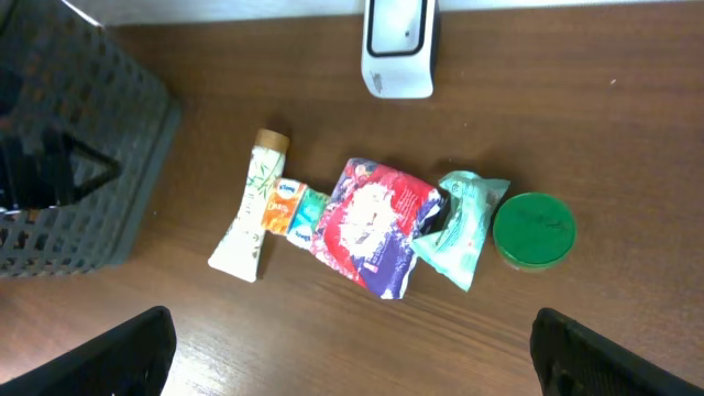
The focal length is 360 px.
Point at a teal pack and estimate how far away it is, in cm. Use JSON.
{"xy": [448, 248], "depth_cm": 37.7}
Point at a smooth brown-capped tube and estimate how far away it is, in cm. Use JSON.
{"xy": [272, 141], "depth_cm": 50.3}
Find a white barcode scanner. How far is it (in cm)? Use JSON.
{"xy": [402, 21], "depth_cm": 43.9}
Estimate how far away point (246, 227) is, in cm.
49.6
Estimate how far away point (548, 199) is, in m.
0.317
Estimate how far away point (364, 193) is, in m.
0.410
